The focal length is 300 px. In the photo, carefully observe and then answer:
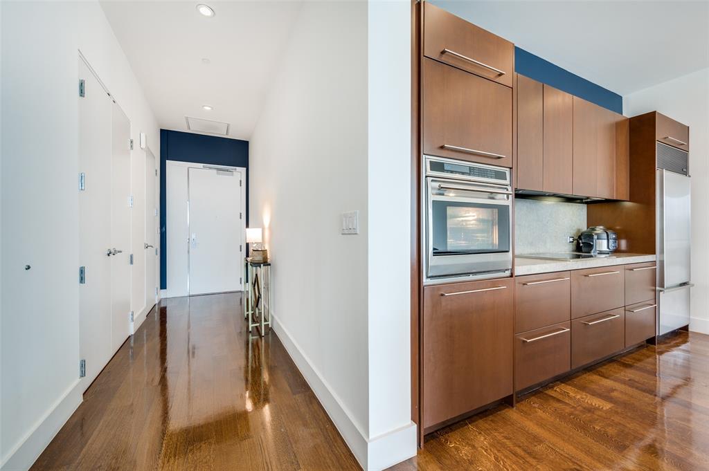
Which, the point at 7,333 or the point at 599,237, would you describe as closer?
the point at 7,333

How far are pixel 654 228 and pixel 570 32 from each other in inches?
81.3

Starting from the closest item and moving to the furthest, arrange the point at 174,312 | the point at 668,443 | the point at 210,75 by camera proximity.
the point at 668,443 < the point at 210,75 < the point at 174,312

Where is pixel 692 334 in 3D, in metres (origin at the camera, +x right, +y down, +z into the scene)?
(3.78, 1.11, 3.31)

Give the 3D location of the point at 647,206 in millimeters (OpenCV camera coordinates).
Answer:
(2936, -292, 2977)

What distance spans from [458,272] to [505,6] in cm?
227

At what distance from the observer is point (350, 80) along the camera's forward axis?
154 centimetres

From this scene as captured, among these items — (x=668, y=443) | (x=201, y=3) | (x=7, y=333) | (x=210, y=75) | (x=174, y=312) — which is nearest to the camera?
(x=7, y=333)

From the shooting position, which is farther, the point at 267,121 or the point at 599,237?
the point at 267,121

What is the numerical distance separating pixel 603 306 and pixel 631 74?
9.53 feet

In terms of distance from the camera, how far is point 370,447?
1.36 meters

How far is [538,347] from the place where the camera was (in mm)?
1979

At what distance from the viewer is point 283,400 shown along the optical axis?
1.97m

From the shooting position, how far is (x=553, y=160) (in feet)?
8.09

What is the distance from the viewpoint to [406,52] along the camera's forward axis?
4.85 ft

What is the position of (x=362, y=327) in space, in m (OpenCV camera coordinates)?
(0.04, 0.44, 1.43)

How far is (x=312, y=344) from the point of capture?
2154 millimetres

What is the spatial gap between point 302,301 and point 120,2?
2671 millimetres

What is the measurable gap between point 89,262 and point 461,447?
270 cm

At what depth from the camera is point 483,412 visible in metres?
1.85

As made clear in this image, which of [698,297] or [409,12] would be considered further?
[698,297]

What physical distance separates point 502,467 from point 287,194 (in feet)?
8.03

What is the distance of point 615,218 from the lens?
3.26 metres
